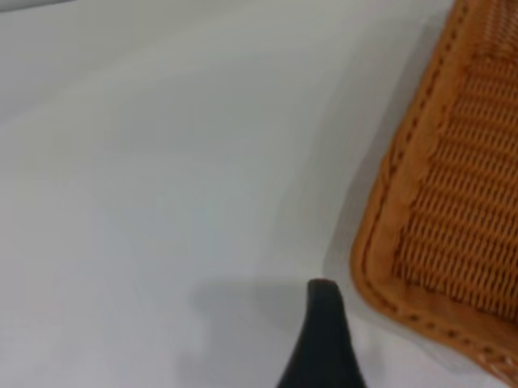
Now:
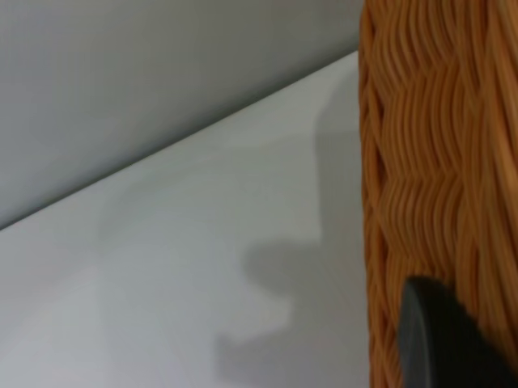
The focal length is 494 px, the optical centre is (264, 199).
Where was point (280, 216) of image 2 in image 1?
[335, 34]
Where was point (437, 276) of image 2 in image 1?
moved
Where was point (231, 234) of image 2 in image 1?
[298, 37]
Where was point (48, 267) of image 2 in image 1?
[165, 24]
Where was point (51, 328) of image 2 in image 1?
[157, 63]
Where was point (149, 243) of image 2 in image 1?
[239, 28]
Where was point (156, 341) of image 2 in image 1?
[228, 89]
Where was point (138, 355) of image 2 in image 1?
[214, 95]
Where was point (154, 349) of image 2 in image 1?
[225, 94]
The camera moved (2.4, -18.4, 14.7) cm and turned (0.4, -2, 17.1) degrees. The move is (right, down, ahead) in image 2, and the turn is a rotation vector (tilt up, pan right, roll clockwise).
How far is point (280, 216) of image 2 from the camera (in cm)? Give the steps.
Same point in image 1: (335, 34)
Lens distortion: small
With the camera's turn undone = (335, 34) rotated by (-0.4, 2, -17.1) degrees = (301, 21)
Shift in y = 21 − 216 = -195 px
Pixels from centre = 21 − 199 = -178 px
Depth = (focal length × move down − pixels from centre × move ahead) ÷ shift = (494 × (-18.4) − (-178) × 14.7) ÷ (-195) = (-9089.6 − (-2616.6)) ÷ (-195) = -6473 ÷ (-195) = 33.2 cm
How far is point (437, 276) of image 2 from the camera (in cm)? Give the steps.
Same point in image 1: it moved, so can't triangulate
Depth by eye ≈ 12.8 cm
